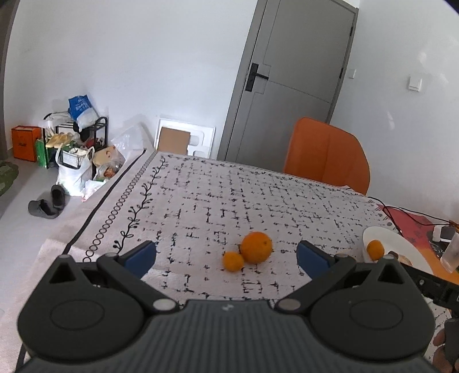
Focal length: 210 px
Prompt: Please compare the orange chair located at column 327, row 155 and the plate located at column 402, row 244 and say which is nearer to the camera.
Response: plate

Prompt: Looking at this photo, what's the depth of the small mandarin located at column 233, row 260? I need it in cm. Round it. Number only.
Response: 25

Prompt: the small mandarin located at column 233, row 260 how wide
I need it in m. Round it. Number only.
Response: 0.03

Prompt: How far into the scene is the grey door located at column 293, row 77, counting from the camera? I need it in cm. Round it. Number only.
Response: 149

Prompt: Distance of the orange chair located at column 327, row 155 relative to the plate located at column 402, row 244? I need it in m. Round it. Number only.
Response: 0.58

